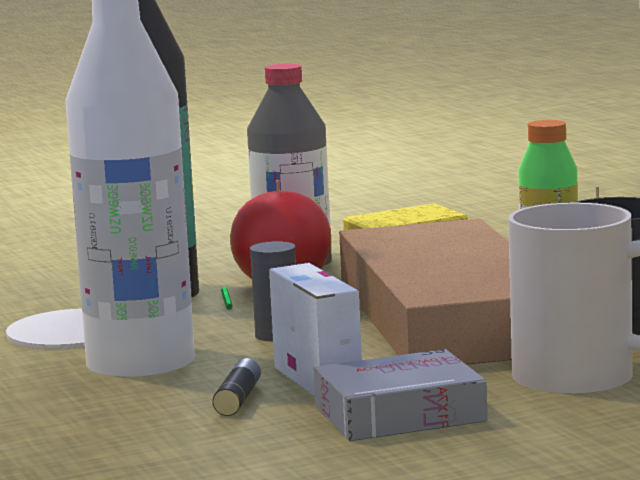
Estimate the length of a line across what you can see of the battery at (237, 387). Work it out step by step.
Physical size ≈ 1.7 cm
Opposite edges: (225, 379), (248, 394)
Apparent size = √((248 - 225)² + (394 - 379)²) = 27 px
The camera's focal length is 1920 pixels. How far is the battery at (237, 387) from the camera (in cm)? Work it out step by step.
Depth = focal length × physical size / apparent size = 1920 × 1.7 / 27 = 120.9 cm
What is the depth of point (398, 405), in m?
1.162
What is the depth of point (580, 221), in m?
1.277
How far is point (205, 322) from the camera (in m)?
1.430
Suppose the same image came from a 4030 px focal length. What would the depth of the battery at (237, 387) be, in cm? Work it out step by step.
Depth = focal length × physical size / apparent size = 4030 × 1.7 / 27 = 253.7 cm
